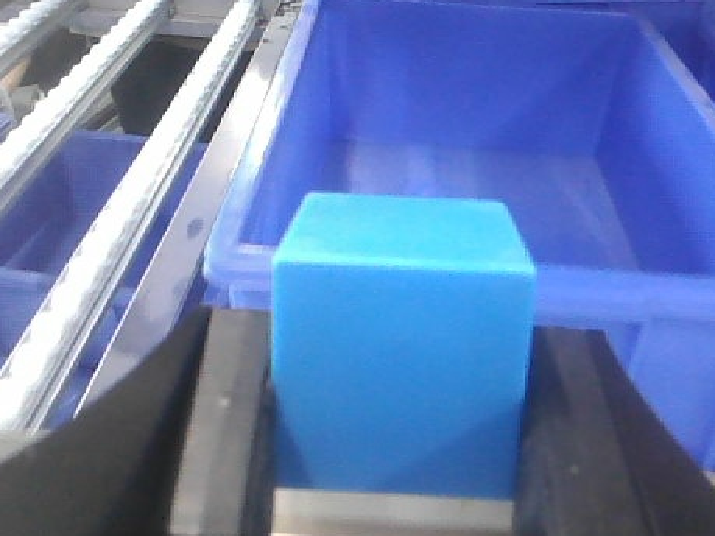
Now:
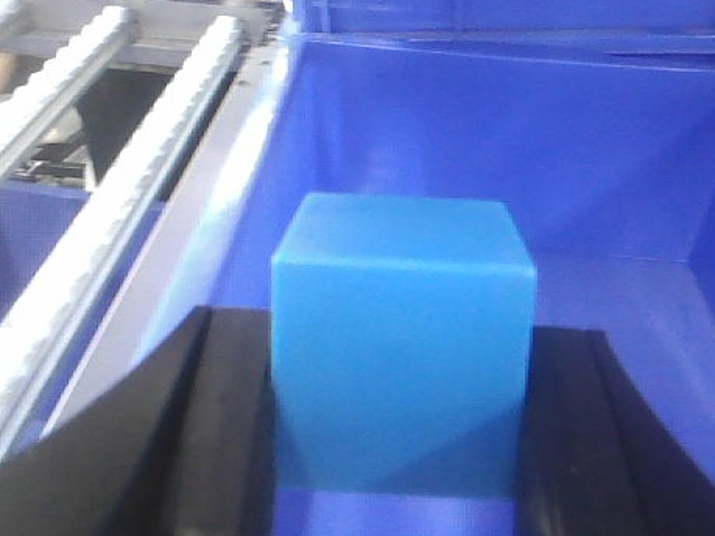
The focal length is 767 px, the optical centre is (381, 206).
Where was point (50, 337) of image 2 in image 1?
[150, 201]
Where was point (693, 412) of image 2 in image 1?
[588, 236]
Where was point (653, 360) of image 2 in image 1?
[564, 210]
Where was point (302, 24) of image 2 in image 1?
out of view
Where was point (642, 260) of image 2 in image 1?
[564, 154]
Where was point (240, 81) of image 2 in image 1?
[264, 40]
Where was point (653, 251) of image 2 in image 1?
[571, 147]
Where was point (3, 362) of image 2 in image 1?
[123, 212]
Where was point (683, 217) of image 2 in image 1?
[590, 120]
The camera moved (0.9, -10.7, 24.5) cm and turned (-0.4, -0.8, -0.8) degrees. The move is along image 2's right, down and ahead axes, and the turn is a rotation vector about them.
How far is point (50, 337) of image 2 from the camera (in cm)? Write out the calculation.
Same point in image 1: (150, 201)
Lens distortion: small
Without the rotation = (150, 201) rotated by (0.4, 0.8, 0.8) degrees = (162, 193)
Disparity in y = 193 − 337 = -144 px
Pixels from centre = 193 − 206 = -13 px
Depth = (focal length × move down − pixels from centre × move ahead) / disparity = (767 × (-10.7) − (-13) × 24.5) / (-144) = (-8206.9 − (-318.5)) / (-144) = -7888.4 / (-144) = 54.8 cm
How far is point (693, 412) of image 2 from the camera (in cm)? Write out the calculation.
Same point in image 1: (588, 236)
Lens distortion: small
Without the rotation = (588, 236) rotated by (0.4, 0.8, 0.8) degrees = (599, 234)
Disparity in y = 234 − 412 = -178 px
Pixels from centre = 234 − 206 = 28 px
Depth = (focal length × move down − pixels from centre × move ahead) / disparity = (767 × (-10.7) − 28 × 24.5) / (-178) = (-8206.9 − 686) / (-178) = -8892.9 / (-178) = 50.0 cm
